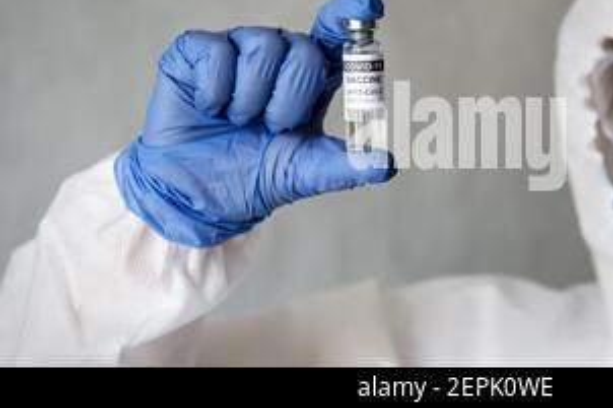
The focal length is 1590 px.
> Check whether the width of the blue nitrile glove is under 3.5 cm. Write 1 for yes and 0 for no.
0
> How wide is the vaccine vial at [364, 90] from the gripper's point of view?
A gripper closing on the vaccine vial at [364, 90] needs an opening of about 1.5 cm.
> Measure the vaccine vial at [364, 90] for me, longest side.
The overall length of the vaccine vial at [364, 90] works out to 5.2 cm.
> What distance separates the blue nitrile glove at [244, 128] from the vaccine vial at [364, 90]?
The real-world distance between the blue nitrile glove at [244, 128] and the vaccine vial at [364, 90] is approximately 7.7 cm.
